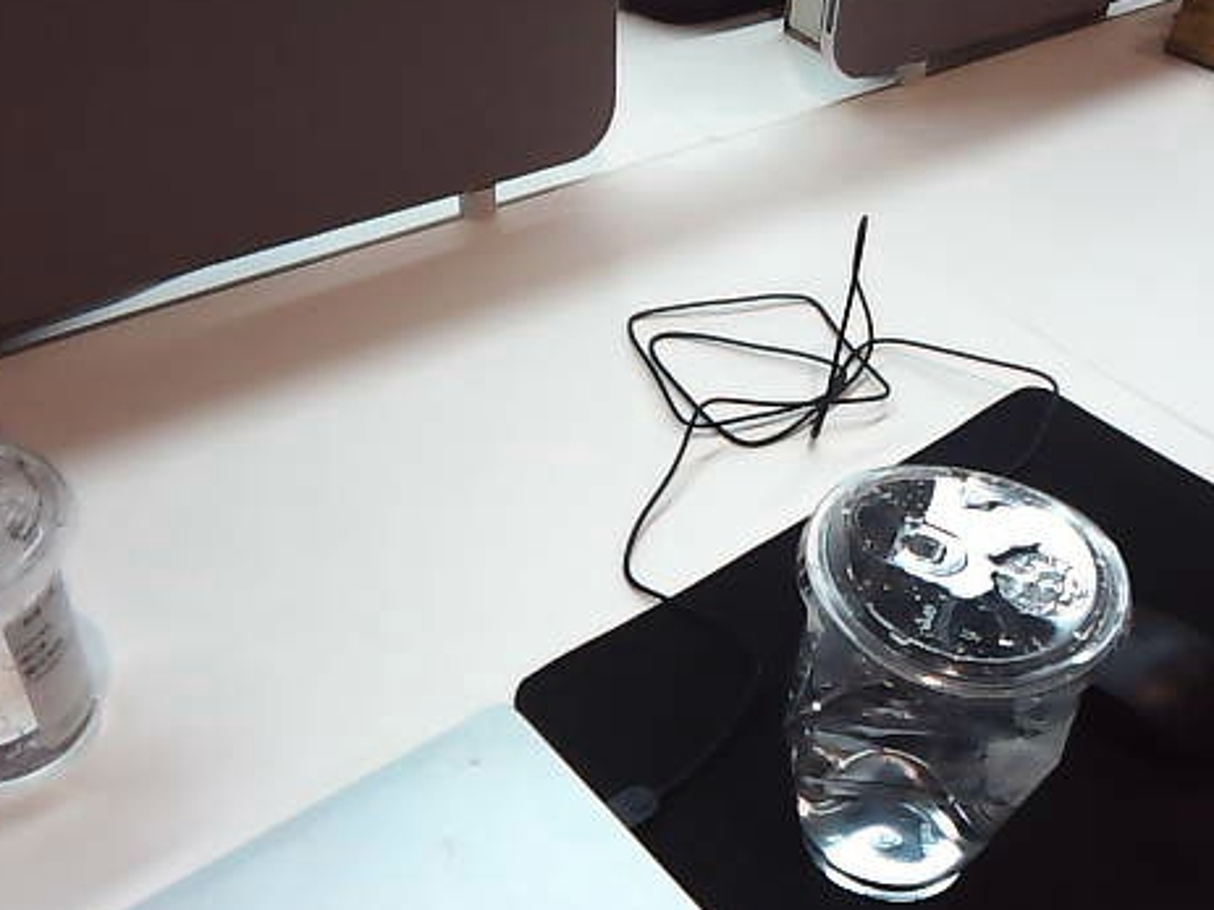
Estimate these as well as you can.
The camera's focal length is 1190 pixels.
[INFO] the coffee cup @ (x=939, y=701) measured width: 8.6 cm
